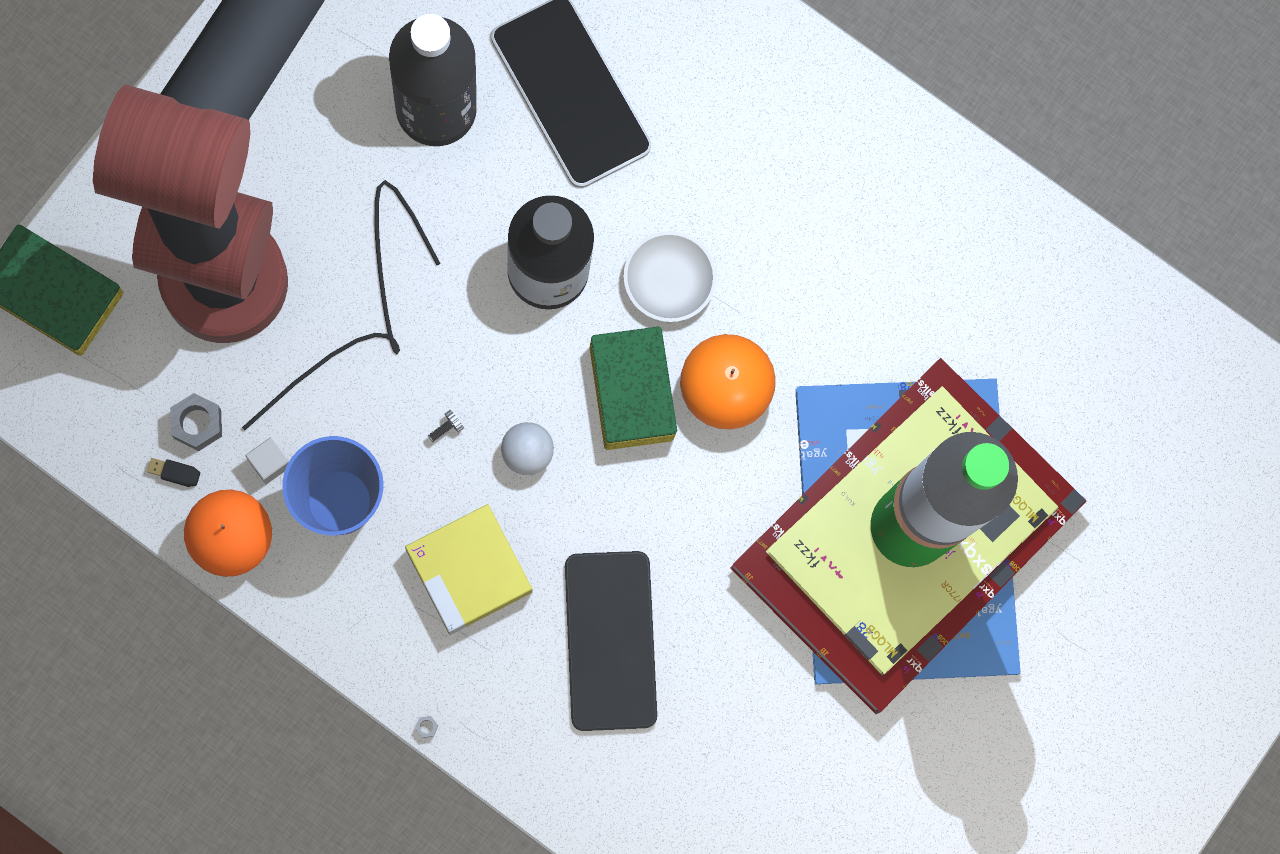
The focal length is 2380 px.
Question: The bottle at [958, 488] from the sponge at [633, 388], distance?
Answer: It comes to 0.36 m.

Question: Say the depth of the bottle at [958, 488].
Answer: About 1.64 m.

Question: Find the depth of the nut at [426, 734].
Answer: It's roughly 1.89 m from the lens.

